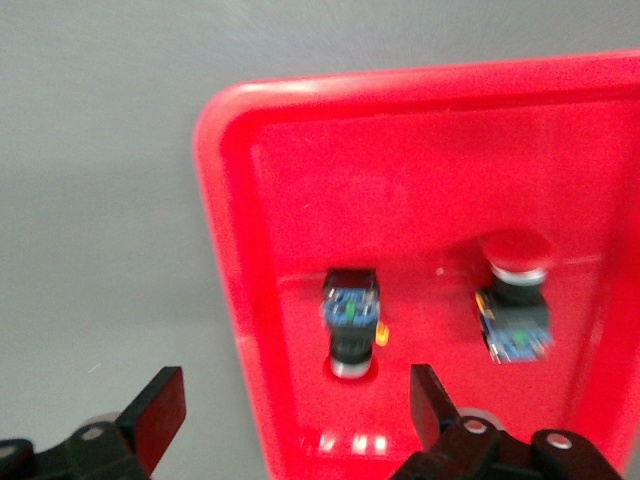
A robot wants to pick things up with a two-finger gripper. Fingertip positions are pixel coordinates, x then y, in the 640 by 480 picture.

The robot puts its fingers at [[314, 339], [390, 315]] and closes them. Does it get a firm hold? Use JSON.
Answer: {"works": true}

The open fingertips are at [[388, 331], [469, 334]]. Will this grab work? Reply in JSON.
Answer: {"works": false, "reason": "misses"}

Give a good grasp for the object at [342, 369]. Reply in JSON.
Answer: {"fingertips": [[313, 316], [392, 319]]}

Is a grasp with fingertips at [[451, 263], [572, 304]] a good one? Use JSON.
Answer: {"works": true}

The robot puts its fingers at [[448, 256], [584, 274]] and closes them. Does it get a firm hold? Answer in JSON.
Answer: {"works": true}

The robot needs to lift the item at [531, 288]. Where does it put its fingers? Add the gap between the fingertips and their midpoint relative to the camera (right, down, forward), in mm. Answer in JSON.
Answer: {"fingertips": [[458, 291], [559, 298]], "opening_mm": 62, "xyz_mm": [116, 31, 240]}

